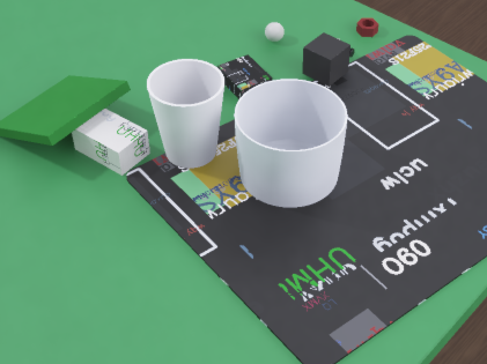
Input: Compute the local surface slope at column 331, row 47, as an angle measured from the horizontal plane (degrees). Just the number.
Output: 0
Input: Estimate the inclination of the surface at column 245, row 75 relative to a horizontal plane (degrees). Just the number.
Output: 0
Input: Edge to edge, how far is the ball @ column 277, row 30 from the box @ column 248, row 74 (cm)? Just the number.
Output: 5.5
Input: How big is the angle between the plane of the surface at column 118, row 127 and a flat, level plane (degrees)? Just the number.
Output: 0
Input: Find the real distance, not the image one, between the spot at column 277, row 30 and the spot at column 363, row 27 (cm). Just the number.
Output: 11.8
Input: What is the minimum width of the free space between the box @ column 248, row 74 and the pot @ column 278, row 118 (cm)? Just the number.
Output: 8.2
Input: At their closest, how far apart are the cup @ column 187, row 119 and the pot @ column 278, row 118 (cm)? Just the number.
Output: 1.8
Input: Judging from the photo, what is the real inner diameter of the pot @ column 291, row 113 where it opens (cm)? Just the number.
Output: 11.4
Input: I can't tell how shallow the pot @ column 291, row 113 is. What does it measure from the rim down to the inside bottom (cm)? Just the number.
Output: 8.3
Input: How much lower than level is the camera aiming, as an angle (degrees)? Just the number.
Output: 44
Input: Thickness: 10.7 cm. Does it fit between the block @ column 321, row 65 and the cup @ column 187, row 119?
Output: yes
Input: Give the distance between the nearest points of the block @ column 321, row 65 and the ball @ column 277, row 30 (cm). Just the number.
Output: 6.3
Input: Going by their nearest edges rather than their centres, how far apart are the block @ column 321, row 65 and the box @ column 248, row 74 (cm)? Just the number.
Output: 4.8
